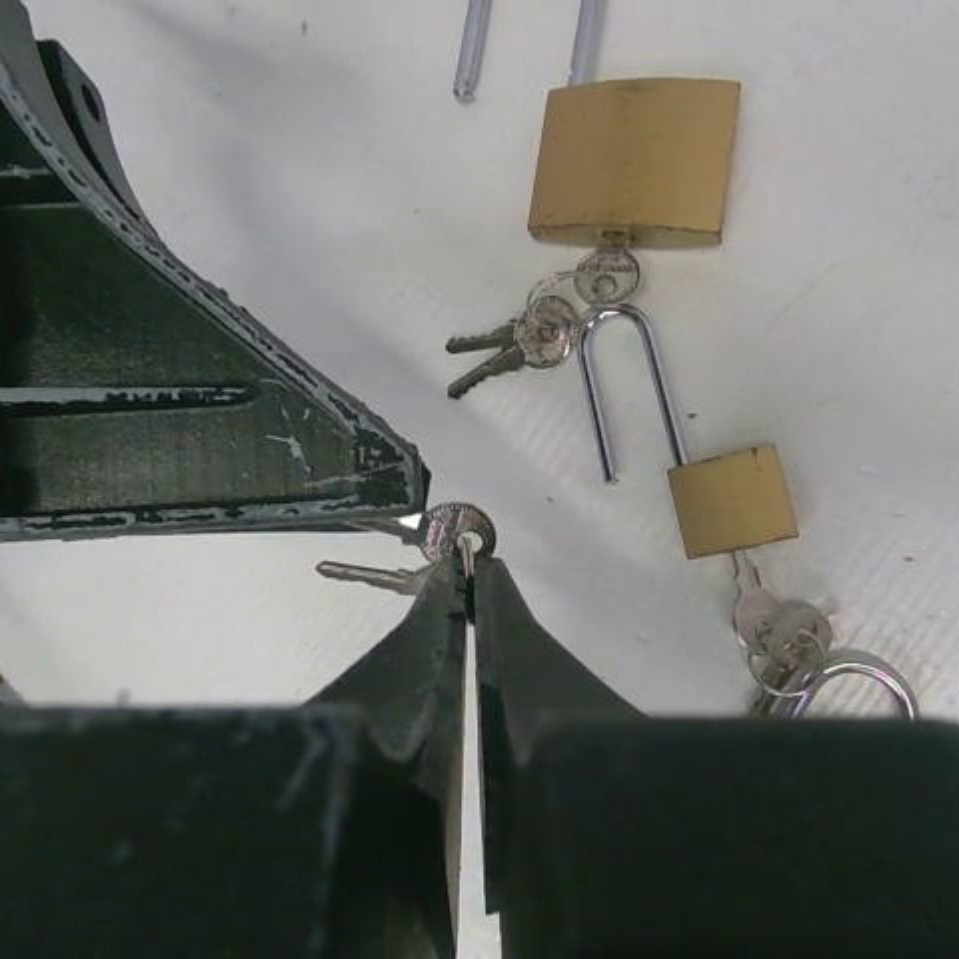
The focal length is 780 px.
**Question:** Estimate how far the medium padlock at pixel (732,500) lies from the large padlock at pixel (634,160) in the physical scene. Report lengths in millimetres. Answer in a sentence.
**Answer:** Measured in 3D, the distance from the large padlock at pixel (634,160) to the medium padlock at pixel (732,500) is 101 mm.

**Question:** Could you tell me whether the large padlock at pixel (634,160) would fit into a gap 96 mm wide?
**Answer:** yes

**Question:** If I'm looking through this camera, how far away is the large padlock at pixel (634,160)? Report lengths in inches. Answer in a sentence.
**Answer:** The large padlock at pixel (634,160) has a depth from the camera of 8.7 in.

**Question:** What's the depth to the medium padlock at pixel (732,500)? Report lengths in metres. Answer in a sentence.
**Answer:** The medium padlock at pixel (732,500) lies at roughly 0.209 m from the camera.

